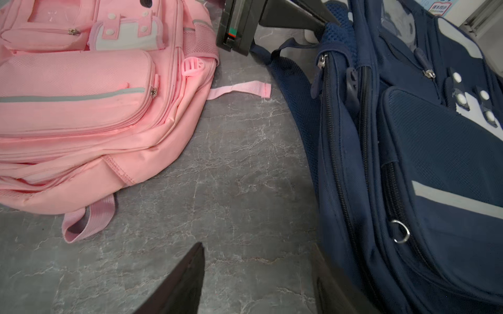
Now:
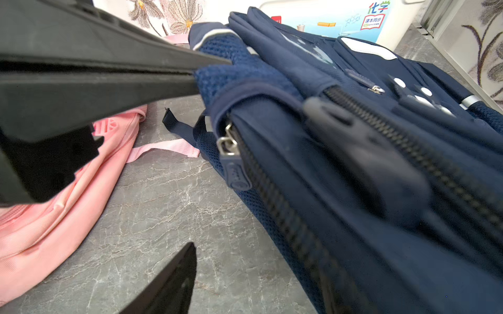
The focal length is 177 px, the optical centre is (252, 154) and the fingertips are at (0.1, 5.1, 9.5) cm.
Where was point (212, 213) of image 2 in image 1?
[284, 147]
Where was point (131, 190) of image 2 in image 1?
[213, 121]
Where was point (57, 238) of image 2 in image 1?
[169, 145]
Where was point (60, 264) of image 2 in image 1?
[167, 166]
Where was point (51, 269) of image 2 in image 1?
[162, 168]
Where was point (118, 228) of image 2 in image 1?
[207, 148]
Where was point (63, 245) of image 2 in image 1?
[171, 151]
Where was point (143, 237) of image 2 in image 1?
[230, 157]
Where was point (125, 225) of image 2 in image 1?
[213, 147]
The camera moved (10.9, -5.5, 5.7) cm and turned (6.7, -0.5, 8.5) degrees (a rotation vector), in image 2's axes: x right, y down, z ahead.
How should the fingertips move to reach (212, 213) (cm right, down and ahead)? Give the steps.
Same point in image 1: (284, 147)
Lens distortion: small
Corrected for the turn = (284, 147) rotated by (-6.7, 0.5, -8.5) degrees = (286, 163)
Parallax in x = 286 - 212 = 74 px
Pixels from centre = 286 - 252 = 34 px
Depth = (focal length · move right - pixels from centre · move ahead) / parallax = (177 · 10.9 - 34 · 5.7) / 74 = (1929.3 - 193.8) / 74 = 1735.5 / 74 = 23.5 cm
Right of the camera ≈ -5.4 cm
Down from the camera ≈ 7.3 cm
From the fingertips = (right, down, depth) - fingertips = (-5.4, 7.3, 23.5) - (0.1, 5.1, 9.5) = (-5.5, 2.2, 14.0) cm
Is that point where the fingertips would close? no
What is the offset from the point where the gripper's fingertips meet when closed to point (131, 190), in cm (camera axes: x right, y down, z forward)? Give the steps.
Same point in image 1: (213, 121)
Lens distortion: small
Corrected for the turn = (213, 121) rotated by (-6.7, 0.5, -8.5) degrees = (212, 148)
Parallax in x = 212 - 131 = 81 px
Pixels from centre = 212 - 252 = -40 px
Depth = (focal length · move right - pixels from centre · move ahead) / parallax = (177 · 10.9 - (-40) · 5.7) / 81 = (1929.3 - (-228)) / 81 = 2157.3 / 81 = 26.6 cm
Right of the camera ≈ -18.3 cm
Down from the camera ≈ 5.1 cm
From the fingertips = (right, down, depth) - fingertips = (-18.3, 5.1, 26.6) - (0.1, 5.1, 9.5) = (-18.4, 0.0, 17.1) cm
Is that point where the fingertips would close? no
